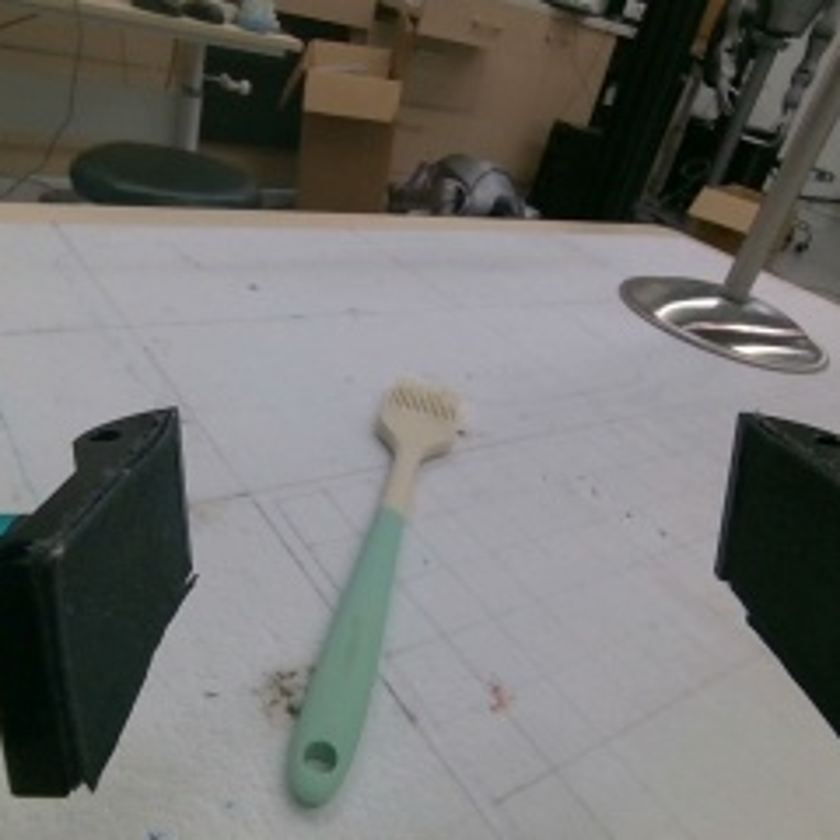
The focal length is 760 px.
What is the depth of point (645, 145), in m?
1.505
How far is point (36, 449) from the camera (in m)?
0.248
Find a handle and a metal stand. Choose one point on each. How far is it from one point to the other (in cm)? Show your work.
Handle: pixel (337, 698), depth ≈ 18.7 cm
Metal stand: pixel (708, 313), depth ≈ 51.2 cm
Offset in the image plane ≈ 27.2 cm
Depth offset = 51.2 - 18.7 = 32.5 cm
Straight-line distance = √(offset in the image plane² + depth offset²) = √(27.2² + 32.5²) = 42.4 cm
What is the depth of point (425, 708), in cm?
19.3
